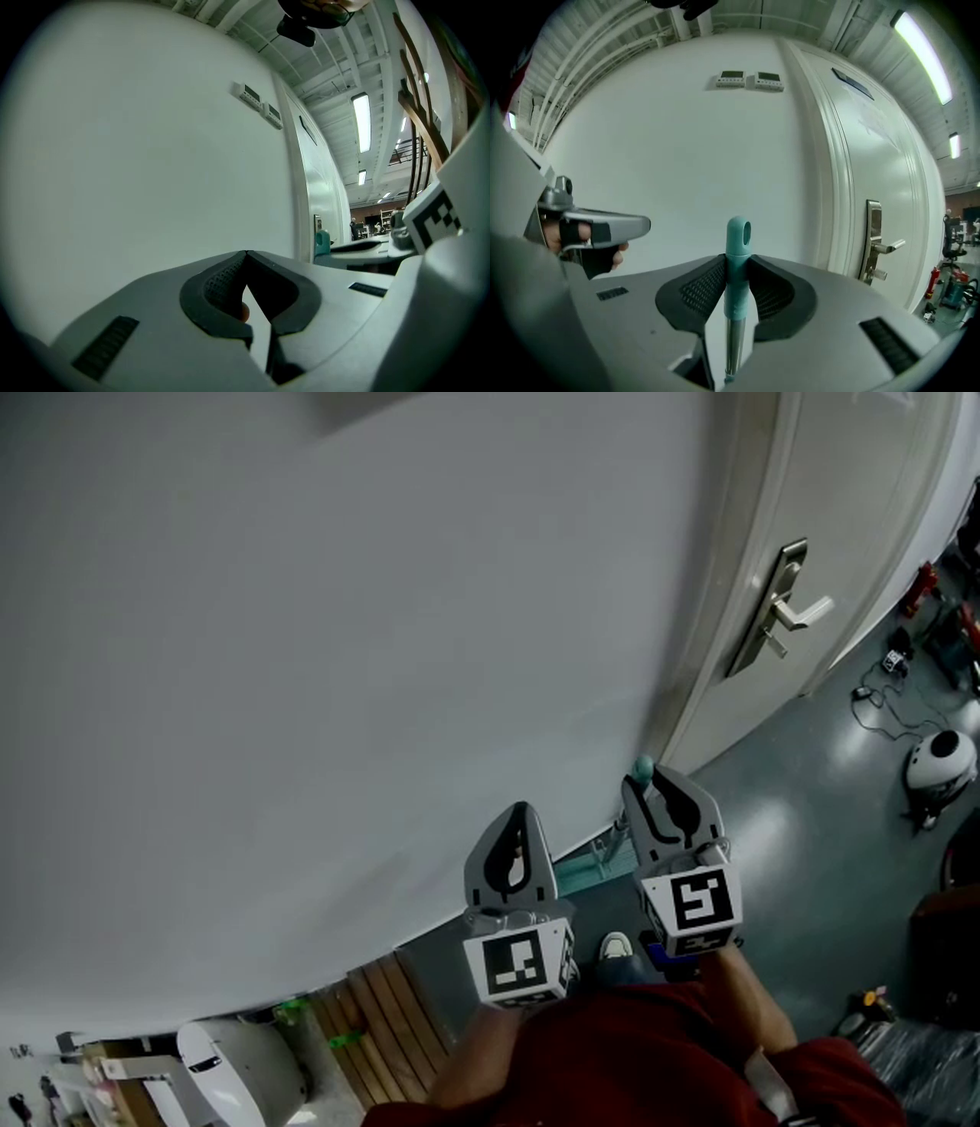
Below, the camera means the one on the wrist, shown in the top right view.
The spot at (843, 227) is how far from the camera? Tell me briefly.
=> Roughly 20.7 cm.
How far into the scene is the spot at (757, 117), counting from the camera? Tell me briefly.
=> Its depth is about 24.8 cm.
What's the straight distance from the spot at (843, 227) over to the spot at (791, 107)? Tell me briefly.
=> Estimated: 33.7 cm.
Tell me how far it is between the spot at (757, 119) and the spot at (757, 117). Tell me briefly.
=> roughly 0.8 cm
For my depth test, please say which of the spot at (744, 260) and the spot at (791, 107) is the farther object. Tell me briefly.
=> It's the spot at (791, 107).
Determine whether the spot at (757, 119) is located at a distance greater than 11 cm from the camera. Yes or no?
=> Yes
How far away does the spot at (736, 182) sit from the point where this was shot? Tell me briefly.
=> 22.4 cm.
